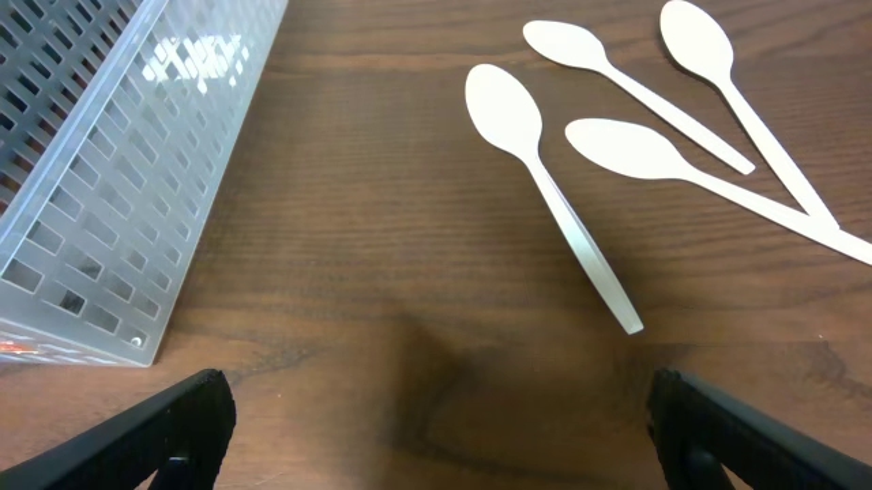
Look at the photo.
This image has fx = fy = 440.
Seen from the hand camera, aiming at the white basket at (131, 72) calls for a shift up.
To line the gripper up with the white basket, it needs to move 122 millimeters left.
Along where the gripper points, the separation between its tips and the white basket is 117 millimeters.
